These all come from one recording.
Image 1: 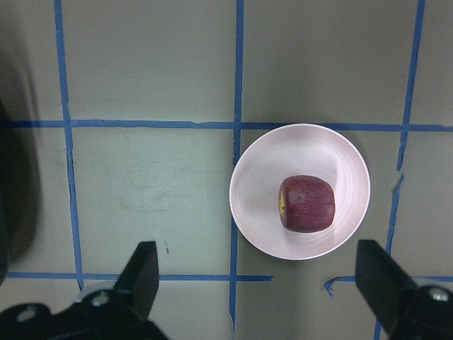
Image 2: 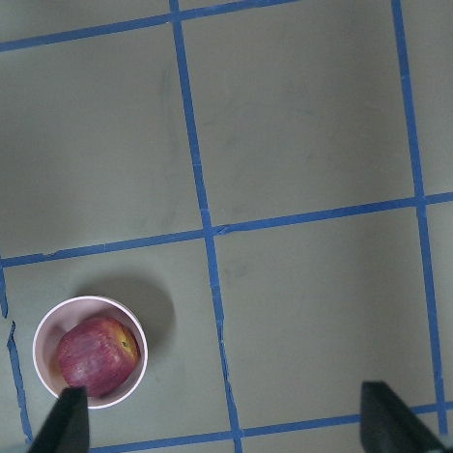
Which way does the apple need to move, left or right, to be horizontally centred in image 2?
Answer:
right
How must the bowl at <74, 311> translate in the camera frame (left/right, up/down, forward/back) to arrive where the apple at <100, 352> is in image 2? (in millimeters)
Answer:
38 millimeters to the right; 35 millimeters down; 42 millimeters back
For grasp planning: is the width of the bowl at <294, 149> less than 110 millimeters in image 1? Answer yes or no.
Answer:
no
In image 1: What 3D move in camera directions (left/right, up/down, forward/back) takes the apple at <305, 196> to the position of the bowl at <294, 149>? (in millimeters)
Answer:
2 millimeters to the left; 62 millimeters up; 63 millimeters forward
